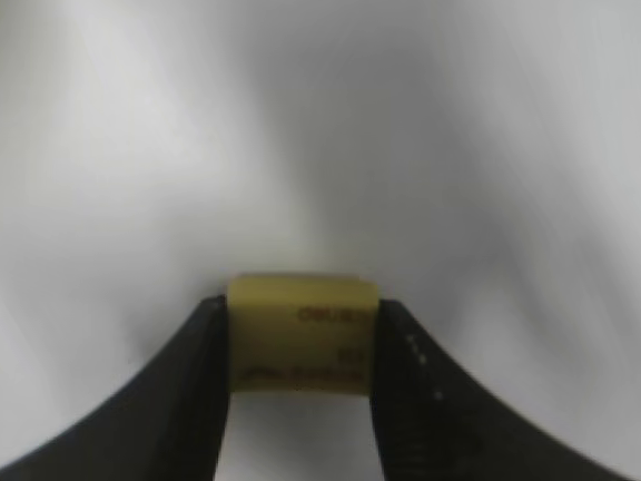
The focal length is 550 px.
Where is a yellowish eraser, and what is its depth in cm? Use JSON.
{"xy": [302, 331], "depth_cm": 11.2}
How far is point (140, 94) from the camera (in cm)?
12.2
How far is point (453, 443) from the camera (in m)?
0.07
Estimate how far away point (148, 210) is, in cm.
12.9
